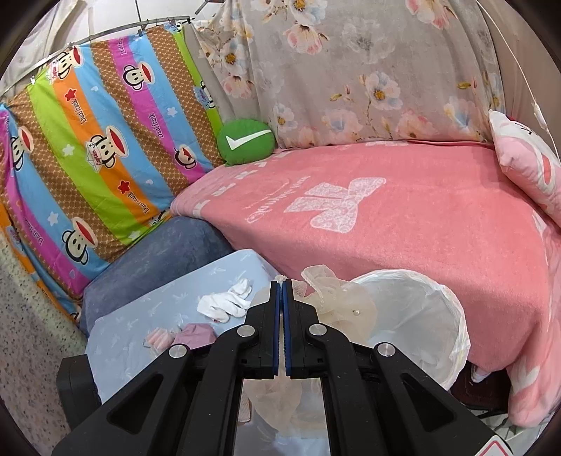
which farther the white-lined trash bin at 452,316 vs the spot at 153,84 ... spot at 153,84
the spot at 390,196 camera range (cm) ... 49.3
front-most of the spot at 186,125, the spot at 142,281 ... spot at 142,281
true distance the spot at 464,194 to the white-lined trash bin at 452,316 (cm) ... 32.5
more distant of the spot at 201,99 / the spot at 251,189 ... spot at 201,99
